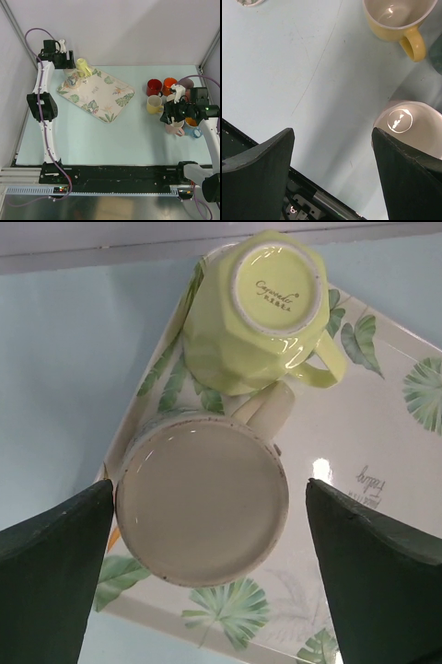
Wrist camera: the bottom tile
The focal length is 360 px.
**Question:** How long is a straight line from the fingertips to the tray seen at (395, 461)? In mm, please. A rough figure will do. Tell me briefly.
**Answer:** 232 millimeters, roughly.

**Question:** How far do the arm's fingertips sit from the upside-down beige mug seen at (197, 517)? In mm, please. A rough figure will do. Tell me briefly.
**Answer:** I'd put it at 13 millimeters.

